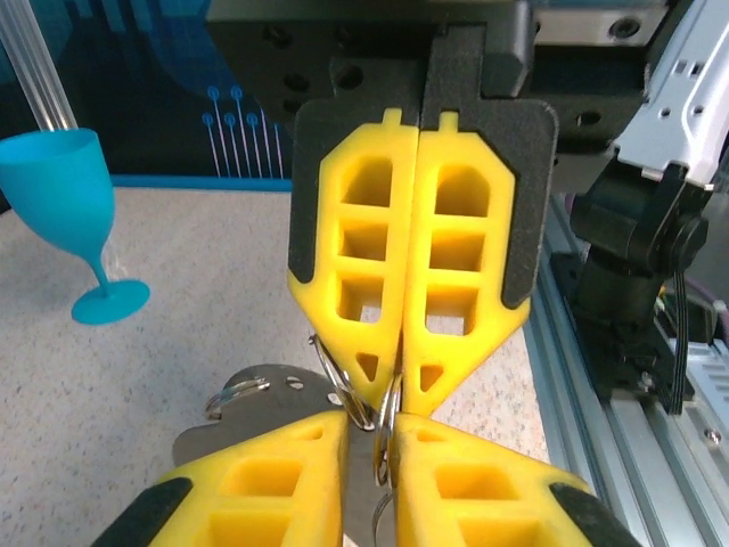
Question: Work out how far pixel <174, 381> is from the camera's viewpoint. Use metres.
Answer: That's 0.366 metres.

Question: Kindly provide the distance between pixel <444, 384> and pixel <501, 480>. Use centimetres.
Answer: I get 2.5 centimetres.

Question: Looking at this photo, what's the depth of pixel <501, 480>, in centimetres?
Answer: Roughly 6.9 centimetres from the viewpoint.

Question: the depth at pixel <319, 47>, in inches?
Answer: Estimated at 3.9 inches.

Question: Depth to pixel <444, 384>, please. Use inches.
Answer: The camera is 3.6 inches from pixel <444, 384>.

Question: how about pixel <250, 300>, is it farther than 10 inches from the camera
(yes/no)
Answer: Yes

